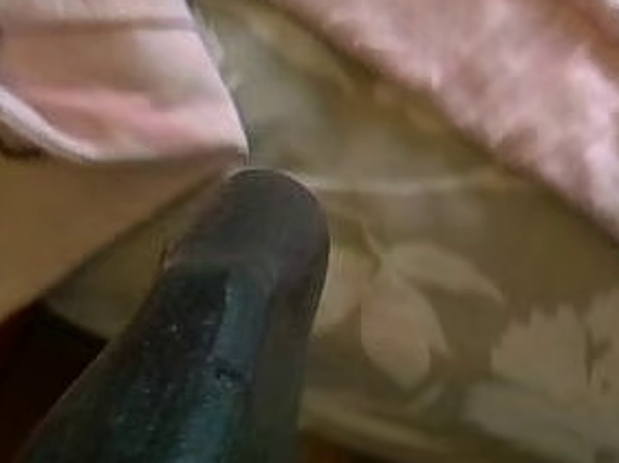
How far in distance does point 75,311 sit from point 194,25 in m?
0.13

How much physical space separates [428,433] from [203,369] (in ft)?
0.98

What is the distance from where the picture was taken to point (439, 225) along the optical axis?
29.2cm

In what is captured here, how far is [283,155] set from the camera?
29.4 centimetres

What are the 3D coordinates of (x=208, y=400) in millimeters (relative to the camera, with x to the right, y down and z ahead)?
(-7, 11, 63)

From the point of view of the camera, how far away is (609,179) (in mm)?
270

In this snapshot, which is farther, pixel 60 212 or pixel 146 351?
pixel 60 212

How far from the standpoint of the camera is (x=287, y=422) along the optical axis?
0.263 ft

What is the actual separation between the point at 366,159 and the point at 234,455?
23.3 cm

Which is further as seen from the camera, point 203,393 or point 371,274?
point 371,274

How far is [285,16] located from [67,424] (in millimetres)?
243

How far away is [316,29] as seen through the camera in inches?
11.40

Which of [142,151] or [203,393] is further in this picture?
[142,151]

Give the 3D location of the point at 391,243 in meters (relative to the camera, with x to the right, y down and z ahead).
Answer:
(0.027, 0.004, 0.297)

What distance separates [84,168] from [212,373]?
0.23 meters

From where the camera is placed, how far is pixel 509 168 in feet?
0.92

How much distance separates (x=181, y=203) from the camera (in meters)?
0.30

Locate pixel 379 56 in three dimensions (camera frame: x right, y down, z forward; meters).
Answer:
(0.022, -0.055, 0.283)

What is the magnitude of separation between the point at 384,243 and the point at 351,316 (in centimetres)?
3.0

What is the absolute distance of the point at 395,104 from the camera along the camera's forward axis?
288 millimetres

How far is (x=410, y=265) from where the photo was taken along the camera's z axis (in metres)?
0.30
